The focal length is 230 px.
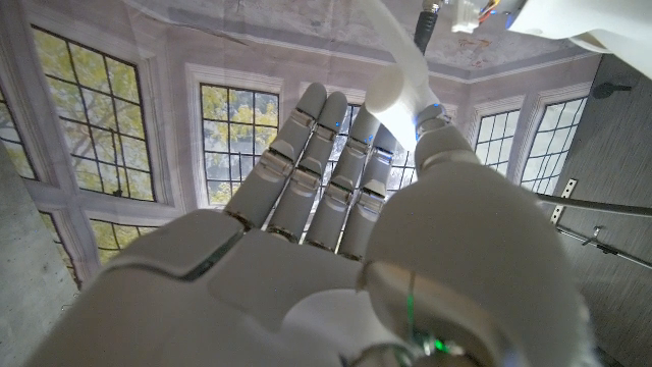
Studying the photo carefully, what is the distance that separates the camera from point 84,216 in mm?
551

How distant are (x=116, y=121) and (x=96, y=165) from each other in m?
0.112

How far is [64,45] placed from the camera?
427mm

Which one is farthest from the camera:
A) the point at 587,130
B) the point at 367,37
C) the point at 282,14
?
the point at 587,130

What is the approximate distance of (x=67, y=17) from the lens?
0.414 meters

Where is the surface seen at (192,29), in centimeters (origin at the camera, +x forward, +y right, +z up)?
(45.4, -27.7, 30.1)

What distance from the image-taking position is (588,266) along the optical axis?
149.2 centimetres

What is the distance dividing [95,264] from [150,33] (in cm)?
57.1

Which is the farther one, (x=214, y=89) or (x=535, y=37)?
(x=535, y=37)

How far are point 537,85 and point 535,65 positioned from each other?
55mm

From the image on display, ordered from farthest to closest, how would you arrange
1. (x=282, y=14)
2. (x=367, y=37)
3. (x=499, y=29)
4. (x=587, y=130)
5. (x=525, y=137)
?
(x=587, y=130), (x=525, y=137), (x=499, y=29), (x=367, y=37), (x=282, y=14)

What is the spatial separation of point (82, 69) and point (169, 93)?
15.2cm

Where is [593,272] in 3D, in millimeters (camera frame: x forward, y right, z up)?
(1489, 1732, -495)

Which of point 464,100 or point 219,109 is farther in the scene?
point 464,100

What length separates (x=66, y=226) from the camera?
55.9cm

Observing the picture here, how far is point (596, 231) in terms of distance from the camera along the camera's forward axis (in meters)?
1.458

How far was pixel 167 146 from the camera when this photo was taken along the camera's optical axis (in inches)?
20.21

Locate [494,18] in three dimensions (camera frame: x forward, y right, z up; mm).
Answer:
(605, 440, 426)

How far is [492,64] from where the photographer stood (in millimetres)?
646

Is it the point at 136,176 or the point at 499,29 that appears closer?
the point at 136,176

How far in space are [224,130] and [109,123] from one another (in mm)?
232

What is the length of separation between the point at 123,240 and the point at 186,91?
1.309 feet

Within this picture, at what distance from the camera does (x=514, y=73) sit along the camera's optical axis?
2.196 ft
